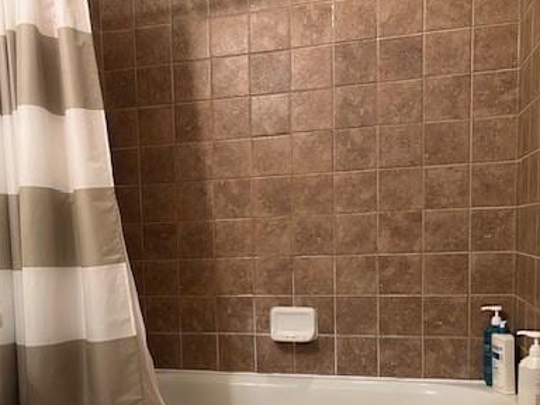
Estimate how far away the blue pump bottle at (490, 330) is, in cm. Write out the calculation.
Opposite edges: (489, 304), (490, 386)
Physical span ≈ 27.2 cm
Apparent span = √((490 - 489)² + (386 - 304)²) = 82 px
Focal length ≈ 710 px
Depth = focal length × physical span / apparent span = 710 × 27.2 / 82 = 235.5 cm
